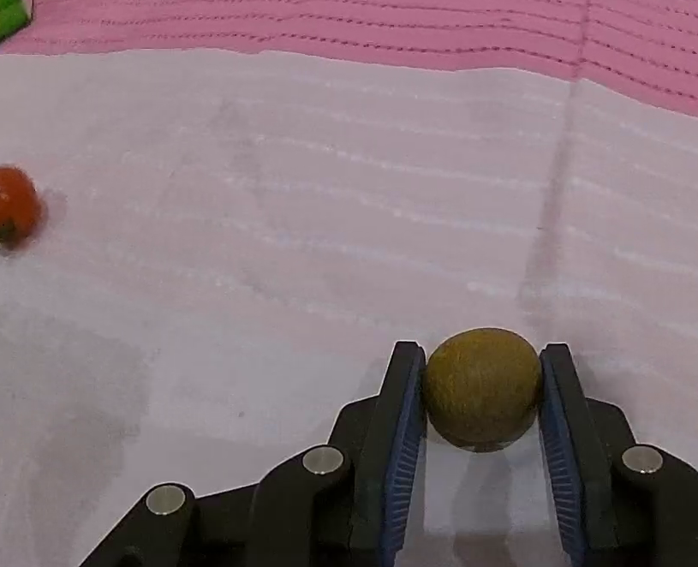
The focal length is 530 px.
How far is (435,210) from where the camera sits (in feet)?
0.510

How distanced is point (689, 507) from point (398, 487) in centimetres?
4.7

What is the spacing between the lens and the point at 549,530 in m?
0.100

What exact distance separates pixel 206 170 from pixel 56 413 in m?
0.099

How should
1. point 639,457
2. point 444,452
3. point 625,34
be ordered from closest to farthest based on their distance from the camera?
point 639,457 < point 444,452 < point 625,34

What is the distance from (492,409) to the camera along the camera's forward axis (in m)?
0.104

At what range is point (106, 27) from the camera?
0.285m

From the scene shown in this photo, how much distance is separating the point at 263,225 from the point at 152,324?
0.046 meters

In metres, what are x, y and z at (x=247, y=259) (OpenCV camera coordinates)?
(-0.031, -0.007, 0.158)

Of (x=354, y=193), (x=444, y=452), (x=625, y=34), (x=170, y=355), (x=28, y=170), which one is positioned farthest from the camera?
(x=28, y=170)

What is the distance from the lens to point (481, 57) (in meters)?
0.196

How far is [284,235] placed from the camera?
0.161 m

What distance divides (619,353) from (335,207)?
94mm

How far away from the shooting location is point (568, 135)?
6.39 inches

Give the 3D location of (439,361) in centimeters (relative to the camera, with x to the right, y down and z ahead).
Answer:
(1.9, 1.7, 11.0)

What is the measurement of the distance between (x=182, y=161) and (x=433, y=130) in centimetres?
9.5

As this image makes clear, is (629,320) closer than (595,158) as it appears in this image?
Yes

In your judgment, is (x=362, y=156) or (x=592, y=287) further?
(x=362, y=156)

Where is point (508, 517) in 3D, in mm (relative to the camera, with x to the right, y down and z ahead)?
(32, 52, 104)

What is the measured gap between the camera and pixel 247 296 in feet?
0.495

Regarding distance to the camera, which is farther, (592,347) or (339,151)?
(339,151)

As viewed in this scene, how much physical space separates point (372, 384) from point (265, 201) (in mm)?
73

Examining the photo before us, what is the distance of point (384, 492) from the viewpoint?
0.077m
